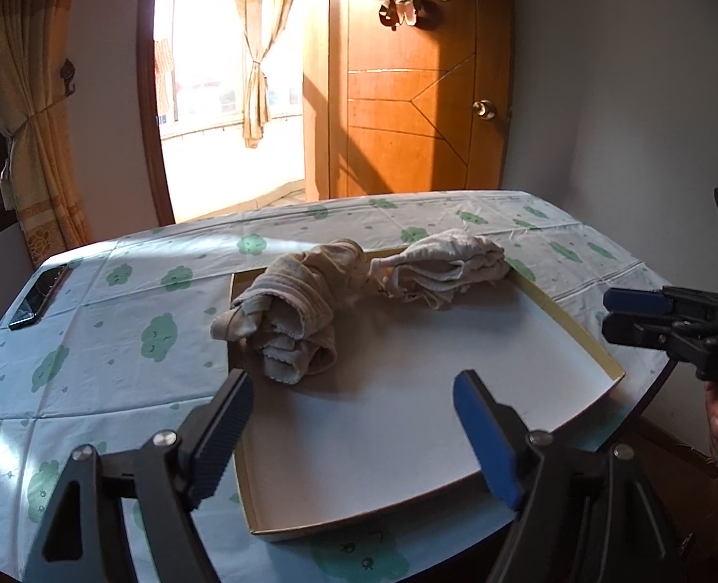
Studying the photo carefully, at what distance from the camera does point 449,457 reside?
18.7 centimetres

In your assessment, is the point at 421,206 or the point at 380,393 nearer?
the point at 380,393

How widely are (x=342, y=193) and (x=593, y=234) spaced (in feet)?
3.342

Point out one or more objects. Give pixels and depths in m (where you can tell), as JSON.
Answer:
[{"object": "wooden door", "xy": [413, 120], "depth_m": 0.941}, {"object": "shallow white drawer", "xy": [413, 435], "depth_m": 0.202}, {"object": "dark phone", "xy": [39, 298]}, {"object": "table", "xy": [103, 352], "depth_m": 0.242}]

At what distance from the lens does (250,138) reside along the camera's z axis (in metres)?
2.370

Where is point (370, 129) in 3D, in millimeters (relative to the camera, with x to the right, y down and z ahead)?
(45, -606, 1076)

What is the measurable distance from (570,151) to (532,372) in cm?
84.1

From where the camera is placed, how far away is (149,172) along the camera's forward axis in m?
0.769

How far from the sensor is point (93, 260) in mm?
400

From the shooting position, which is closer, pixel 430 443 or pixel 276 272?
pixel 430 443

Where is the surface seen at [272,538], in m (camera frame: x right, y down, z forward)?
(-0.047, 0.136, 0.129)

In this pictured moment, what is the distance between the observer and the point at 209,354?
25.8 centimetres

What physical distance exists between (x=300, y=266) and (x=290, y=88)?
2891 millimetres

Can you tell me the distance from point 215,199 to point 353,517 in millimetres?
2712

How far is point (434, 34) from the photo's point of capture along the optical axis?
0.730m

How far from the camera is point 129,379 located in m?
0.223

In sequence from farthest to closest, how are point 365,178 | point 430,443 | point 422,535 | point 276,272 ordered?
1. point 365,178
2. point 276,272
3. point 430,443
4. point 422,535

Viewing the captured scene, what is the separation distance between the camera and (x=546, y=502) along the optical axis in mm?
47
